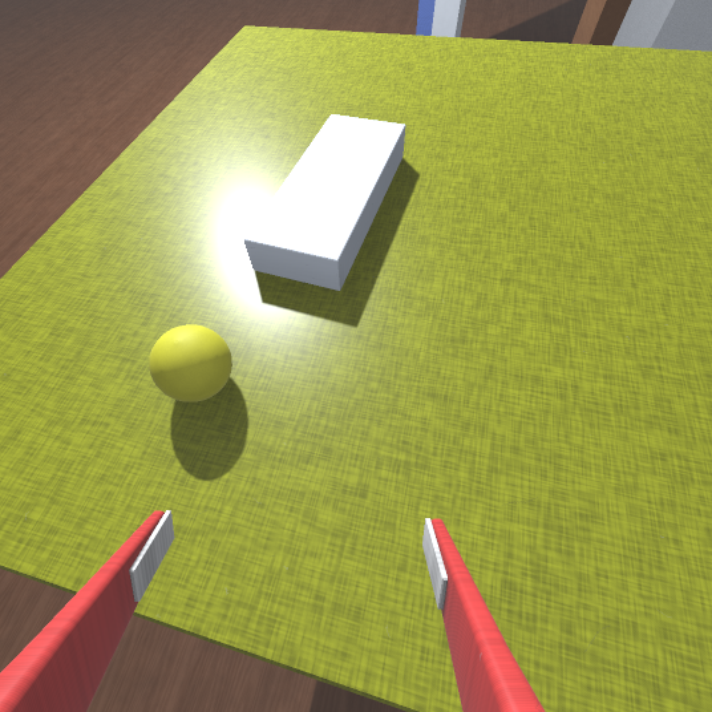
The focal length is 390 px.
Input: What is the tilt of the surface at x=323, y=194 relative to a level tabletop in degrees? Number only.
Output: 0
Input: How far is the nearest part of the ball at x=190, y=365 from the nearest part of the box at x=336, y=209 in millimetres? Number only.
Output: 92
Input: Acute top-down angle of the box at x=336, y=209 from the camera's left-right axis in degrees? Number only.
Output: 71
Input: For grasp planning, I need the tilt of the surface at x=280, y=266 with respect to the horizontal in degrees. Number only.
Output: 90
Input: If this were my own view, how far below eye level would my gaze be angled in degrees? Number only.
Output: 58
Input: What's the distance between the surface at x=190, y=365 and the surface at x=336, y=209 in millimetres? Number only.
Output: 196
